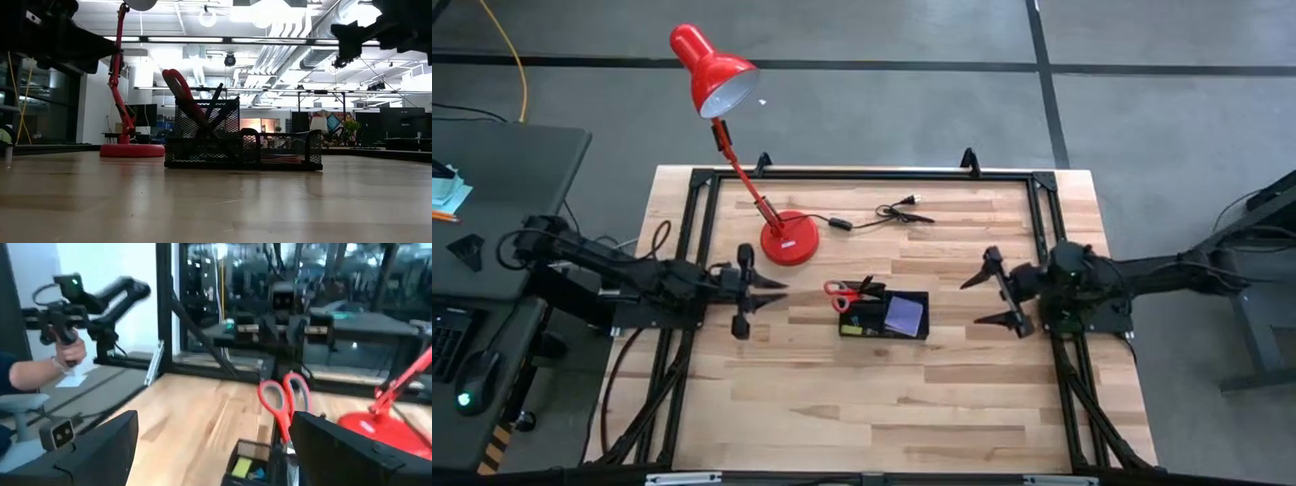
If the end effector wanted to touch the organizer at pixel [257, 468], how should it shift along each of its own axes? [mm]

right by 91, down by 216, forward by 221

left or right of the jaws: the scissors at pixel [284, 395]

right

